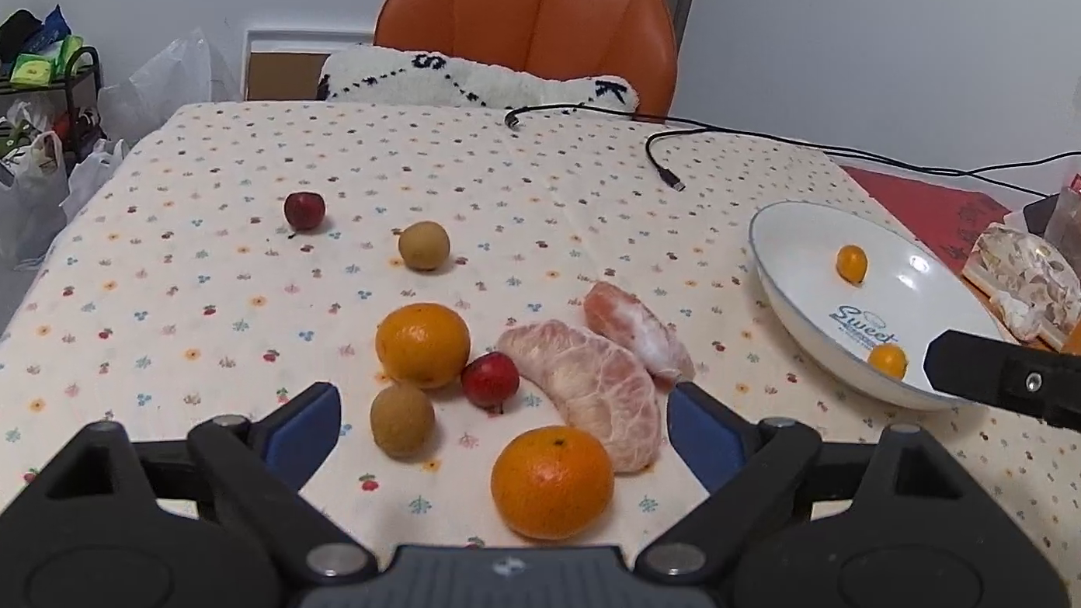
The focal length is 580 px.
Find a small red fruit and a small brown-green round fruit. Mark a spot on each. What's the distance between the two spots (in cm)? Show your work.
Small red fruit: at (488, 380), depth ≈ 22.9 cm
Small brown-green round fruit: at (402, 415), depth ≈ 20.3 cm
Difference in the image plane ≈ 3.2 cm
Depth difference = 22.9 - 20.3 = 2.6 cm
Straight-line distance = √(difference in the image plane² + depth difference²) = √(3.2² + 2.6²) = 4.1 cm
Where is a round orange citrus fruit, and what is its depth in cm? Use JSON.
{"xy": [553, 482], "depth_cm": 17.8}
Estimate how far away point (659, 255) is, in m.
0.37
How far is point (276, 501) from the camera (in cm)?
6.9
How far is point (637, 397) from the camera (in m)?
0.23
